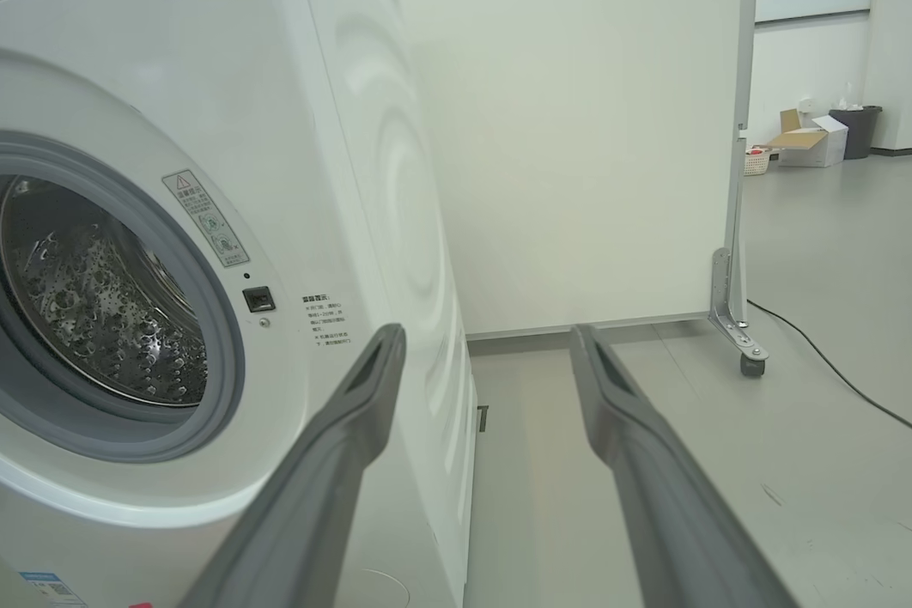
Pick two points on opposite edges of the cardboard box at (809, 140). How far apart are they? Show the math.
Physical size ≈ 39.9 cm
Edge pixels: (778, 135), (845, 147)
Apparent size = √((845 − 778)² + (147 − 135)²) = 68 px
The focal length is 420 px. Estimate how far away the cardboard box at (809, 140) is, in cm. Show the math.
Distance = focal length × physical size / apparent size = 420 × 39.9 / 68 = 246.4 cm
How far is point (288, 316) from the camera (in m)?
0.336
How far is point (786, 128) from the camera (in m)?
2.715
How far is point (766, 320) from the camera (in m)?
1.012
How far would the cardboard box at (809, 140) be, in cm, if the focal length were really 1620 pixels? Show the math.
Distance = focal length × physical size / apparent size = 1620 × 39.9 / 68 = 950.6 cm
